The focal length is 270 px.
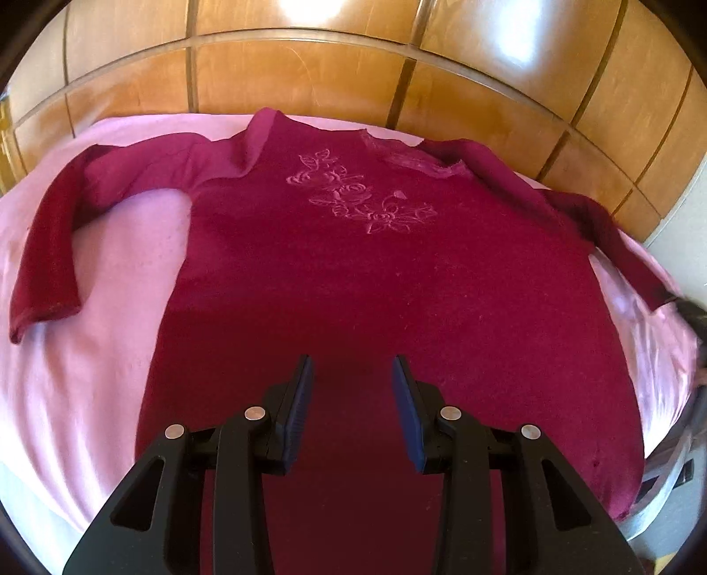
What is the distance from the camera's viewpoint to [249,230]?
0.648ft

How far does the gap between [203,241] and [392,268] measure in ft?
0.483

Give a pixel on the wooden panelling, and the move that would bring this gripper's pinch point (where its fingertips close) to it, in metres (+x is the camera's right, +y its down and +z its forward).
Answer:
(309, 75), offset (-0.070, -0.385, 0.199)

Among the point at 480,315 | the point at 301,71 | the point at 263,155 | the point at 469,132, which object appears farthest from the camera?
the point at 469,132

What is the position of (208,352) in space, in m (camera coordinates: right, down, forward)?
(-0.086, 0.035, 0.141)

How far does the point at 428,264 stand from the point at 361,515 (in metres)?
0.179

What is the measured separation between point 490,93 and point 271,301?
48.2 cm

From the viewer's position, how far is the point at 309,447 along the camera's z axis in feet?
0.408

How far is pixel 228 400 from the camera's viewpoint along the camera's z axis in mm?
128

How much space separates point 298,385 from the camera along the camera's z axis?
9.3 cm

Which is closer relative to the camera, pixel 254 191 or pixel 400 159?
pixel 254 191

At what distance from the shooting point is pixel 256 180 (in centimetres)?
23.2

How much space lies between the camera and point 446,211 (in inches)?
9.81

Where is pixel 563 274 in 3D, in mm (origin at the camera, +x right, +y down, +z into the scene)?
(235, -21, 238)

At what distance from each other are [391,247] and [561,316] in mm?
184

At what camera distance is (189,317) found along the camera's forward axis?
0.493ft

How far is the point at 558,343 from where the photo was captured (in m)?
0.190

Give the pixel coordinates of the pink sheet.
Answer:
[89, 381]

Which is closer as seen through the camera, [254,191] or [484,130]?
[254,191]
